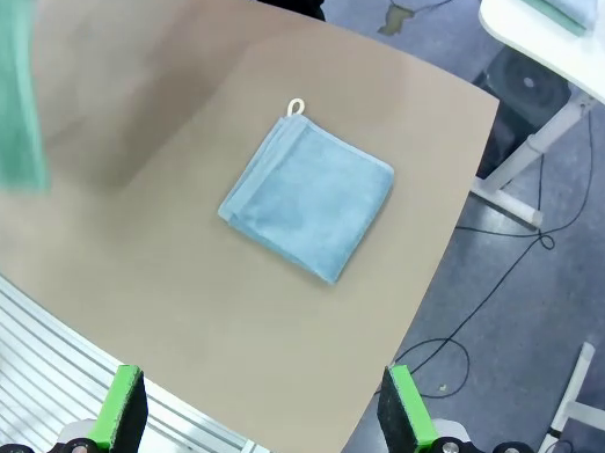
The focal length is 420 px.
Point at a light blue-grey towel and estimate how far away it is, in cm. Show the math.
Location: (308, 195)
Edges: (250, 160), (366, 229)
Apparent size = √((366 - 250)² + (229 - 160)²) = 135 px
True size ≈ 18.1 cm
Depth = focal length × true size / apparent size = 420 × 18.1 / 135 = 56.3 cm
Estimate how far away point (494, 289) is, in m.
1.339
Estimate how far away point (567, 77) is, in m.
0.550
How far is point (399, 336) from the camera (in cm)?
51.4
